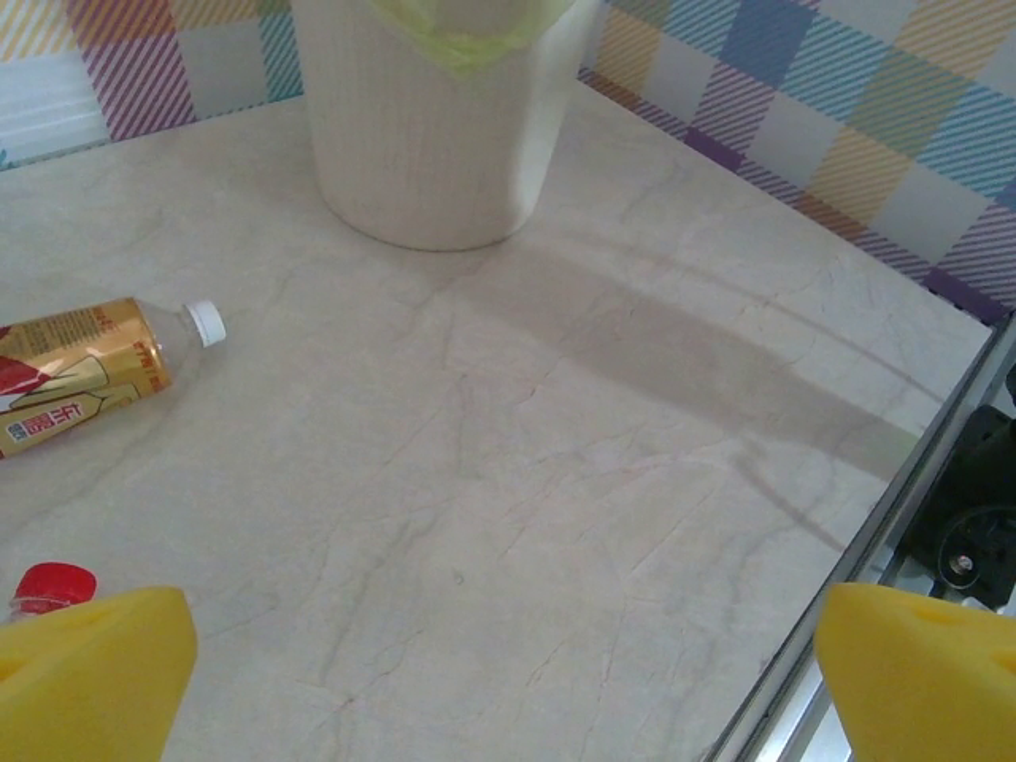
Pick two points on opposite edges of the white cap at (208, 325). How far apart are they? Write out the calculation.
True size ≈ 2.9 cm
Endpoints: (198, 302), (216, 342)
Size in the image = sqrt((216 - 198)^2 + (342 - 302)^2) = 44 px
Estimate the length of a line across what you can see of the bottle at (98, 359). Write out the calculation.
True size ≈ 6.4 cm
Endpoints: (77, 310), (119, 407)
Size in the image = sqrt((119 - 77)^2 + (407 - 310)^2) = 106 px
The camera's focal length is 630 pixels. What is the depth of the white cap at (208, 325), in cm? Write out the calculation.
Distance = focal length * true size / size in the image = 630 * 2.9 / 44 = 41.5 cm
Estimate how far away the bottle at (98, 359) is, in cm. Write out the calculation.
Distance = focal length * true size / size in the image = 630 * 6.4 / 106 = 38.0 cm
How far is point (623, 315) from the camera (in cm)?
55.2
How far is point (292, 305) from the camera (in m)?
0.497
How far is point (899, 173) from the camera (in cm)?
69.6
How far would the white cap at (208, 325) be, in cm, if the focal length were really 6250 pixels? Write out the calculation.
Distance = focal length * true size / size in the image = 6250 * 2.9 / 44 = 411.9 cm
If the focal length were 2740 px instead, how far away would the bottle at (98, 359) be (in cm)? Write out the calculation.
Distance = focal length * true size / size in the image = 2740 * 6.4 / 106 = 165.4 cm
